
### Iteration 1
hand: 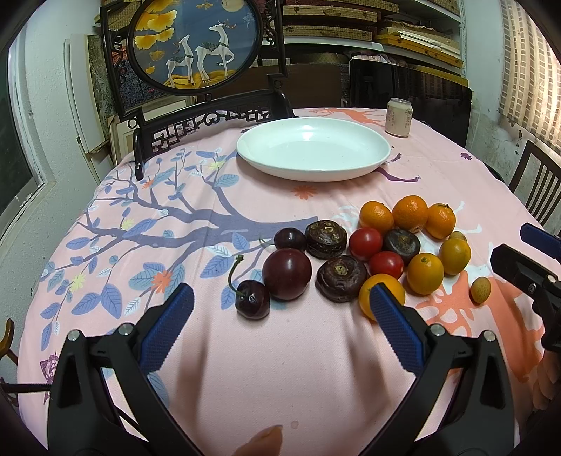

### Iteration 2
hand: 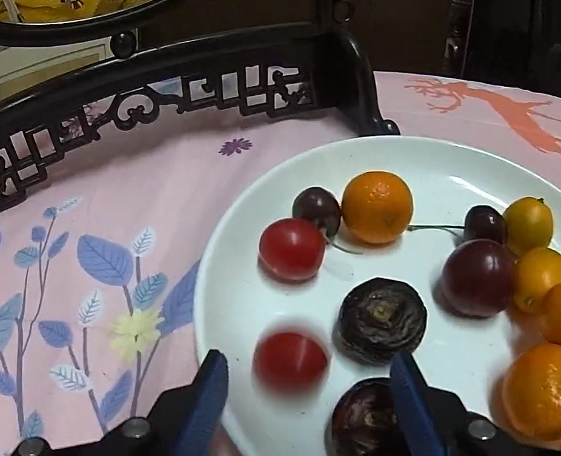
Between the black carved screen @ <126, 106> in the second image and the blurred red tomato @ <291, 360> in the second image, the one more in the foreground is the blurred red tomato.
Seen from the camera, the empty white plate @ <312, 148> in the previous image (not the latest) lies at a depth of 36.8 cm.
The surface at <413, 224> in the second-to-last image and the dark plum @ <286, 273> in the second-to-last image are 14.3 cm apart.
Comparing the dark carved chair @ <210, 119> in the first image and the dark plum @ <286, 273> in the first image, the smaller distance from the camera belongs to the dark plum.
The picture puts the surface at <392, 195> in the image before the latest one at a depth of 26.6 cm.
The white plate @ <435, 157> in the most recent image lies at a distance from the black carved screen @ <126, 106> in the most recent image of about 23.4 cm.
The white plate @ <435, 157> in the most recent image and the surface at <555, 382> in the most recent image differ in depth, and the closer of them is the surface at <555, 382> in the most recent image.
